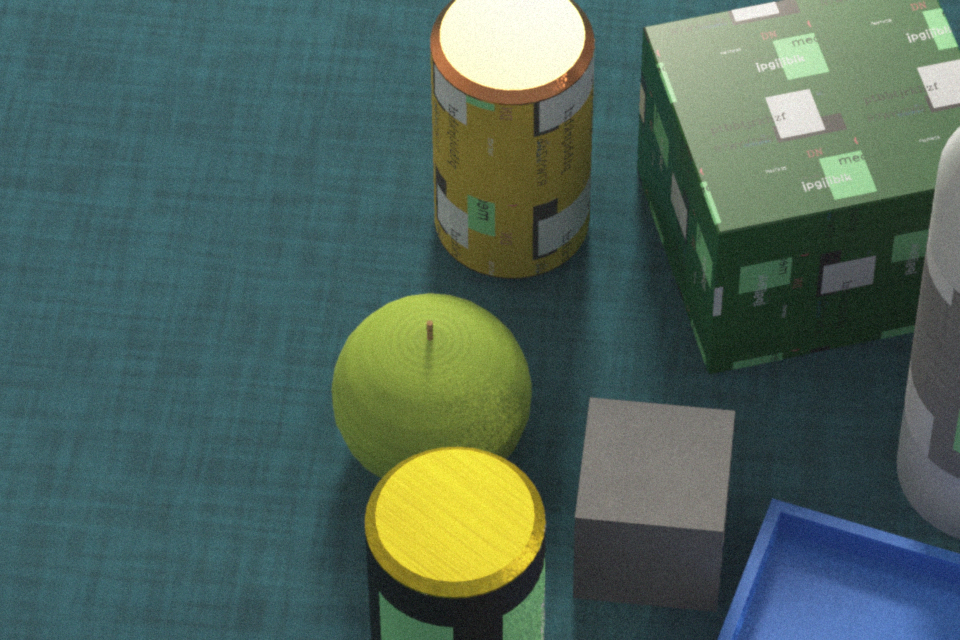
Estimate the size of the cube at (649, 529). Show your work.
True size ≈ 8.0 cm
Edges: (642, 604), (661, 404)
Size in pixels = √((661 − 642)² + (604 − 404)²) = 201 px
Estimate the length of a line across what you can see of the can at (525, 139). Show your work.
True size ≈ 6.5 cm
Edges: (433, 139), (591, 139)
Size in pixels = 591 − 433 = 158 px
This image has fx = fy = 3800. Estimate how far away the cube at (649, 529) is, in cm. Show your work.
Distance = focal length × true size ÷ size in pixels = 3800 × 8.0 ÷ 201 = 151.2 cm
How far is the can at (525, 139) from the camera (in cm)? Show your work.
Distance = focal length × true size ÷ size in pixels = 3800 × 6.5 ÷ 158 = 156.3 cm
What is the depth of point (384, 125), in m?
1.654
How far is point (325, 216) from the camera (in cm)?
162.4
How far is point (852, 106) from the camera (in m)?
1.535
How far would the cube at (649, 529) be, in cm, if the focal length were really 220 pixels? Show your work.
Distance = focal length × true size ÷ size in pixels = 220 × 8.0 ÷ 201 = 8.8 cm
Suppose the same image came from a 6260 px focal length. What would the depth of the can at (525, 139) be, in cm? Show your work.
Distance = focal length × true size ÷ size in pixels = 6260 × 6.5 ÷ 158 = 257.5 cm
